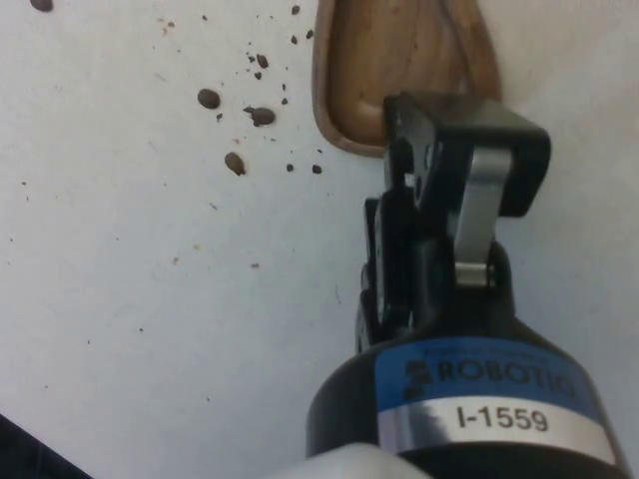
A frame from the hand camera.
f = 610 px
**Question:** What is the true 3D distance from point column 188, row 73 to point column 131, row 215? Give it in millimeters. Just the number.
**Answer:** 97

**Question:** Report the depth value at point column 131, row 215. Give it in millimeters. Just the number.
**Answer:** 345

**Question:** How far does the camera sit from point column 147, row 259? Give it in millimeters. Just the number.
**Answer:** 361

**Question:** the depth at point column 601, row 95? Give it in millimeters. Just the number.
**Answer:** 253

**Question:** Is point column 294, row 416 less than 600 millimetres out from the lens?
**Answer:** yep

